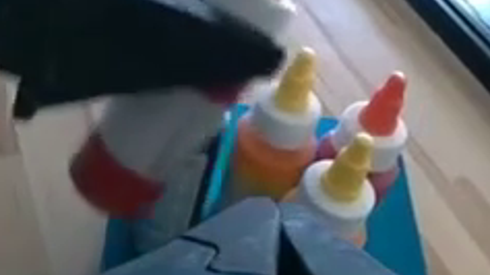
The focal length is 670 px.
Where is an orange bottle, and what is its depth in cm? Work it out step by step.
Position in the image: (276, 129)
Edges: (239, 120), (315, 129)
Apparent size = √((315 − 239)² + (129 − 120)²) = 77 px
Physical size ≈ 3.2 cm
Depth = focal length × physical size ÷ apparent size = 670 × 3.2 ÷ 77 = 27.8 cm
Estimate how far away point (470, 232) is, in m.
0.382
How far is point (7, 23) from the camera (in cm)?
17.5
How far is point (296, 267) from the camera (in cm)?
8.5
